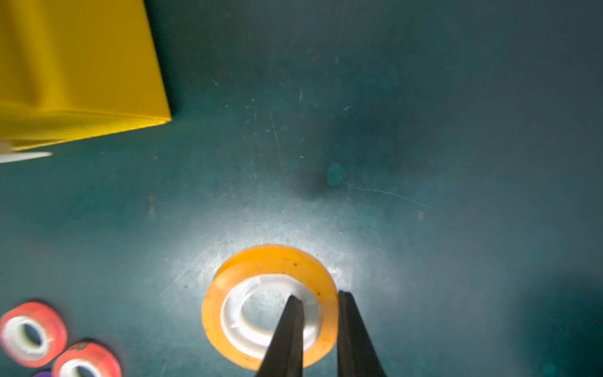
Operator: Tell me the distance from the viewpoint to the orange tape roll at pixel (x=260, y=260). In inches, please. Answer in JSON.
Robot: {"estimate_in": 3.4}
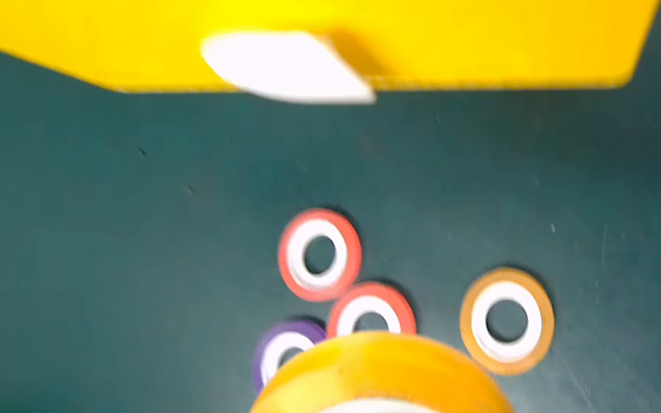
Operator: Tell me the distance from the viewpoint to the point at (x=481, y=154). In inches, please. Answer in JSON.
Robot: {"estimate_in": 11.9}
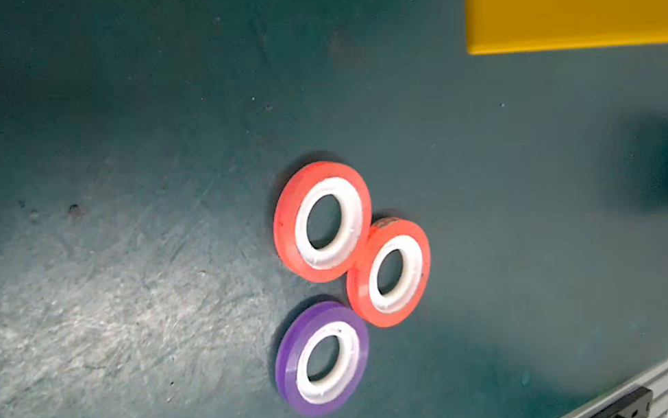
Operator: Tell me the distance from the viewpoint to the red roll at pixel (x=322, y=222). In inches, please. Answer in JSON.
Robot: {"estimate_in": 8.3}
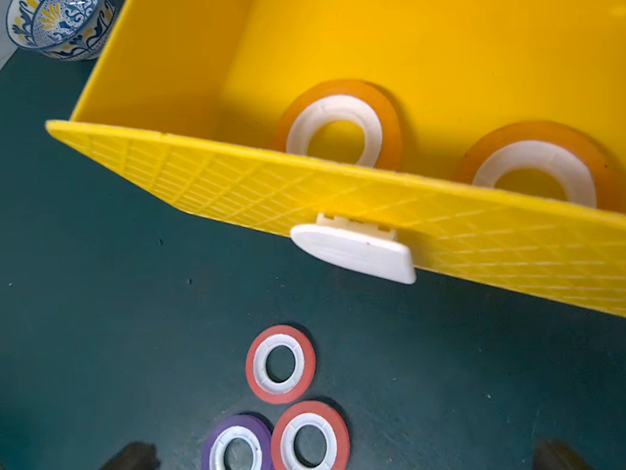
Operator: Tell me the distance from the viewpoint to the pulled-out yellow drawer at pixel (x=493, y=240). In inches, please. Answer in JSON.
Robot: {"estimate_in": 5.0}
